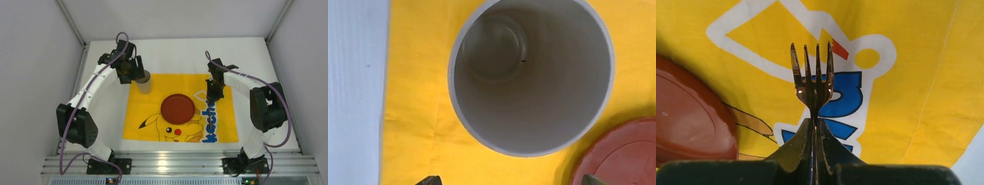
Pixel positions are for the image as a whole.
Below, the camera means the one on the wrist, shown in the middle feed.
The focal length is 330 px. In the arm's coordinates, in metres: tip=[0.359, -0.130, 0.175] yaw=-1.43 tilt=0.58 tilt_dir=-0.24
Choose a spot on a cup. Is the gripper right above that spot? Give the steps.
Cup: pixel (530, 69)
Going straight down, the gripper lands at: (499, 159)
Error right in the image ~ 0.050 m
Error up in the image ~ 0.031 m
Image right, in the arm's axes = (cos(yaw), sin(yaw)) = (cos(-1.43), sin(-1.43)) = (0.140, -0.990)
Image up, in the arm's axes = (-sin(yaw), cos(yaw)) = (0.990, 0.140)
Move = error right * image right + error up * image up = 0.050 * (0.140, -0.990) + 0.031 * (0.990, 0.140) = (0.038, -0.045) m
Goal = tip + move = (0.359, -0.130) + (0.038, -0.045) = (0.397, -0.175) m
Distance to move = sqrt(0.038**2 + (-0.045)**2) = 0.059 m
Lined up (within 0.02 m)? 0.059 >= 0.02, so no
